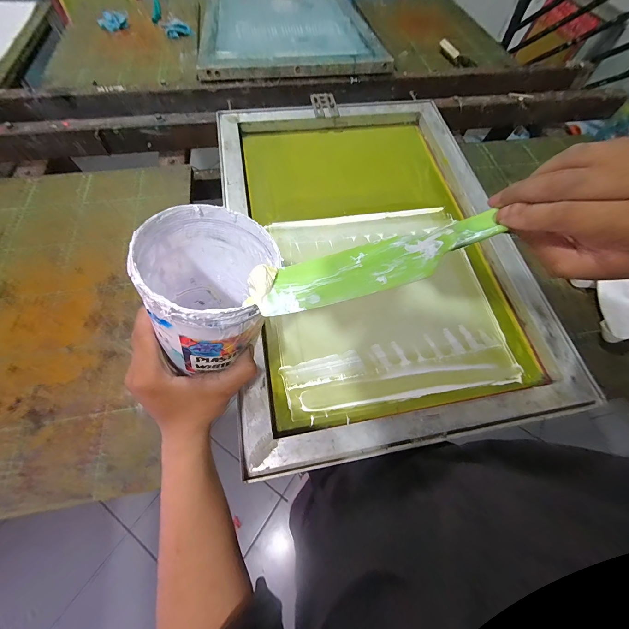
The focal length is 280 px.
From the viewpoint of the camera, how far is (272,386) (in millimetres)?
383

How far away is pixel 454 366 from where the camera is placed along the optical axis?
1.324 feet

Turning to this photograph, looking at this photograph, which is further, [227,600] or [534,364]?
[534,364]

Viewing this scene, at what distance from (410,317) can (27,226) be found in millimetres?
676

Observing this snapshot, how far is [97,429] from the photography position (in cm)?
36.1

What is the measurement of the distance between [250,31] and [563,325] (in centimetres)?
101.0

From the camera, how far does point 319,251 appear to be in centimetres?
48.2

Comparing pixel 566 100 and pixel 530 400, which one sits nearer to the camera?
pixel 530 400

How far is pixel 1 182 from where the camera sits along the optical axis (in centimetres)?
56.0

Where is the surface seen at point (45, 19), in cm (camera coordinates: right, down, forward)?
(-86.7, -95.0, 90.8)

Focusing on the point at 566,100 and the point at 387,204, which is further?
the point at 566,100

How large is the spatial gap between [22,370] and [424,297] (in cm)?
58.9

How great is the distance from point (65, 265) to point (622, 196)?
2.143ft

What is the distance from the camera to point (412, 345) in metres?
0.416

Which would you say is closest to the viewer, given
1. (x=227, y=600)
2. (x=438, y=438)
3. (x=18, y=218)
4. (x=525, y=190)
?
(x=525, y=190)

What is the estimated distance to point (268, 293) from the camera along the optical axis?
0.597 feet

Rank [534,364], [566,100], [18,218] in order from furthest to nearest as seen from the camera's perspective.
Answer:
[566,100] > [18,218] > [534,364]

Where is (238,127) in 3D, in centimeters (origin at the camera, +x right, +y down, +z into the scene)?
(-15.1, -37.3, 56.3)

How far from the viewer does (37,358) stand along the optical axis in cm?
39.6

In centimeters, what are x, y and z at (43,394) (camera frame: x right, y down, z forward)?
(-36.1, 10.6, 37.5)

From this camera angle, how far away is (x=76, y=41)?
2.701ft

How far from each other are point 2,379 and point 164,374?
1.123ft

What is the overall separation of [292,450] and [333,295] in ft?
0.763
